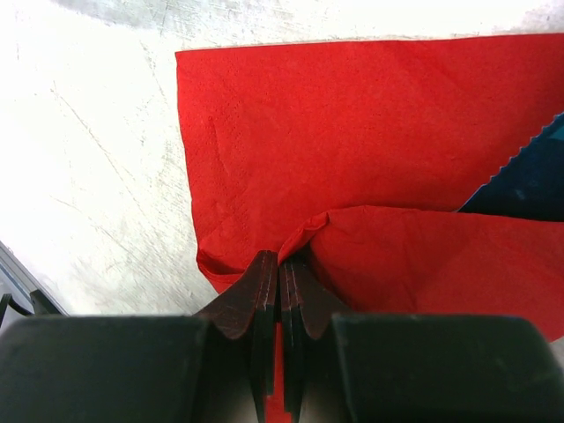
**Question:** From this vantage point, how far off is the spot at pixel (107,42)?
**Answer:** About 18.5 centimeters.

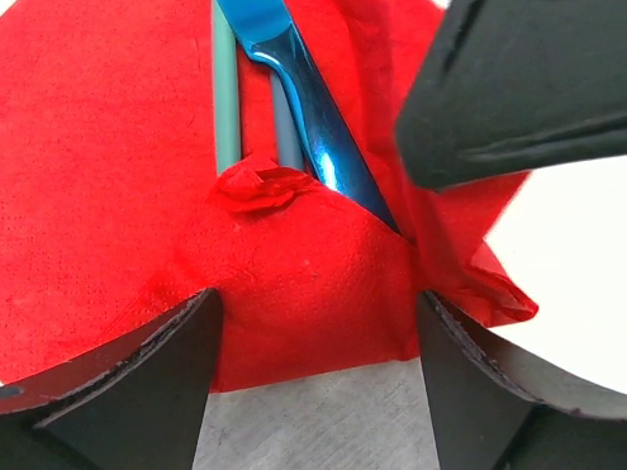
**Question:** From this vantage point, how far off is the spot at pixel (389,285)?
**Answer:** About 15.3 centimeters.

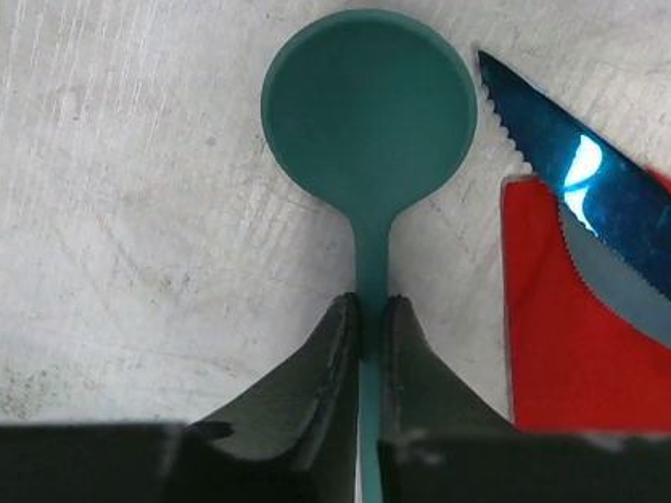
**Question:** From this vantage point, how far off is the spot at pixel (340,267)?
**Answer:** About 14.9 centimeters.

